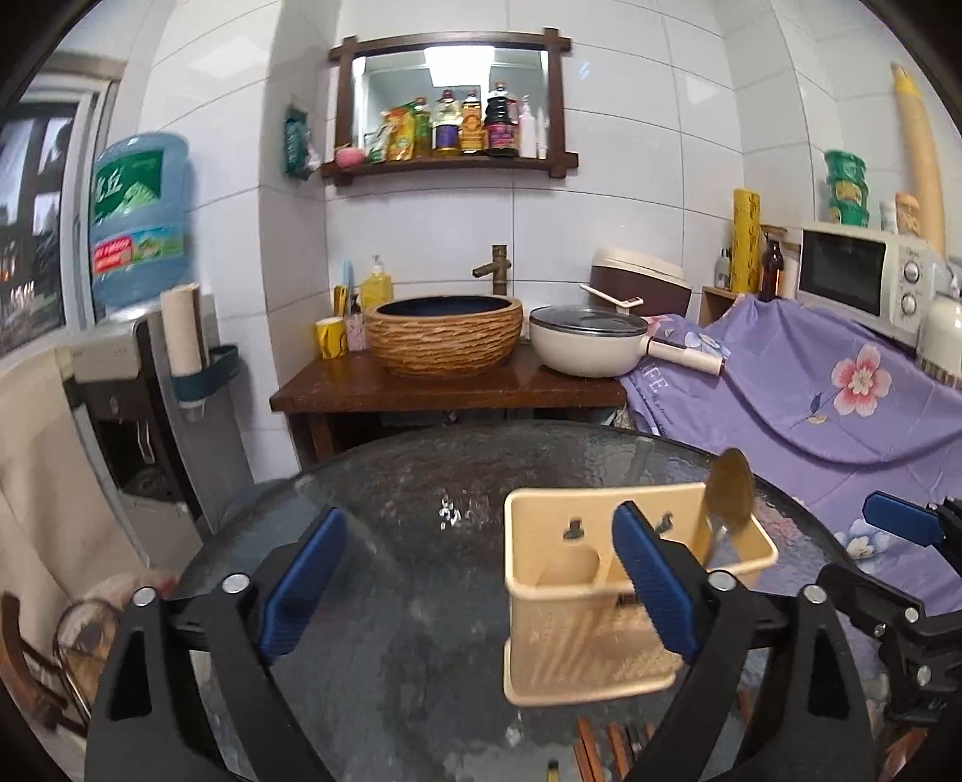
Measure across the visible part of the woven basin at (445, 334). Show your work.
Real span ≈ 35.2 cm
Edge pixels: (365, 336), (519, 336)
Span in pixels = 519 - 365 = 154 px
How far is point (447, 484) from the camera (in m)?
0.465
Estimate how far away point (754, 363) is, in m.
0.725
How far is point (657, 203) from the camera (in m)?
0.990
